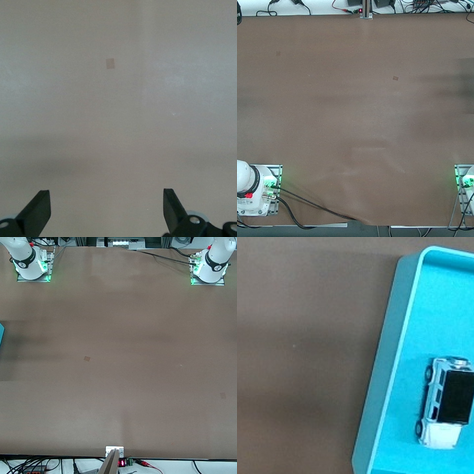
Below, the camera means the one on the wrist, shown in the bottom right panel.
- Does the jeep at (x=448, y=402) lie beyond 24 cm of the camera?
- Yes.
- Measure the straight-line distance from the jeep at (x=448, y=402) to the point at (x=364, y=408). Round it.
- 11 cm.
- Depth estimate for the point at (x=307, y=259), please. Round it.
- 54 cm.
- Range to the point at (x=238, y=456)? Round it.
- 58 cm.
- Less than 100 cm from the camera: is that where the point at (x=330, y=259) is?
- Yes.
